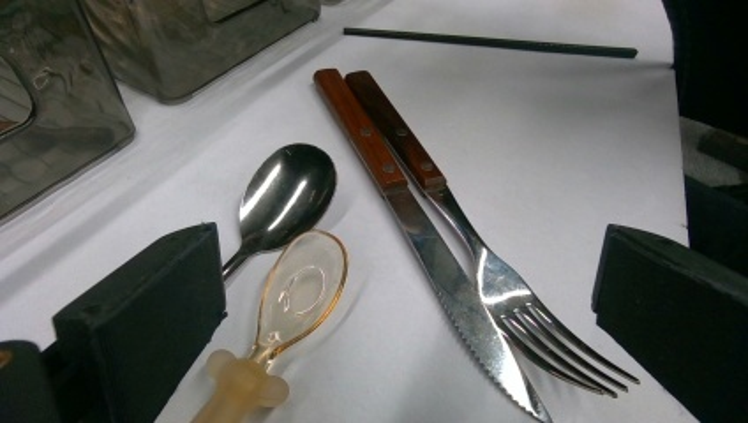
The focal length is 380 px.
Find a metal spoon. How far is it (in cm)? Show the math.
Position in the image: (290, 191)
Opposite edges: (243, 194), (297, 235)
Size in the image = √((297 - 243)² + (235 - 194)²) = 68 px
Physical size ≈ 3.0 cm
Depth = focal length × physical size / size in the image = 380 × 3.0 / 68 = 16.8 cm
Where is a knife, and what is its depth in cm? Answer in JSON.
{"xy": [484, 339], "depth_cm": 13.9}
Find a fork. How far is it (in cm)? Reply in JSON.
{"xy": [533, 330], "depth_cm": 14.3}
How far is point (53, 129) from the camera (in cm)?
15.2
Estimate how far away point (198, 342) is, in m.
0.078
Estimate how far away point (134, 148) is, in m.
0.185
